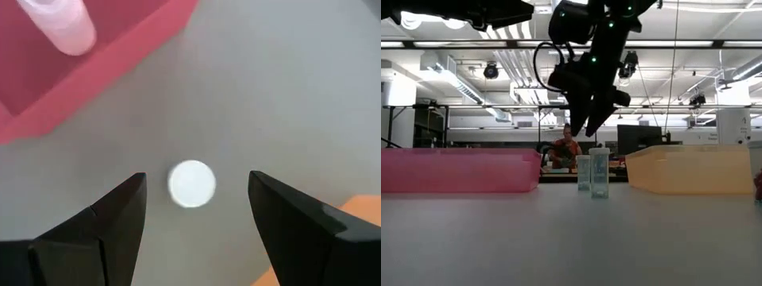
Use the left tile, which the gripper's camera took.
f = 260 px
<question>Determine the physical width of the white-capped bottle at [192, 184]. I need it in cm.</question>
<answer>3.8 cm</answer>
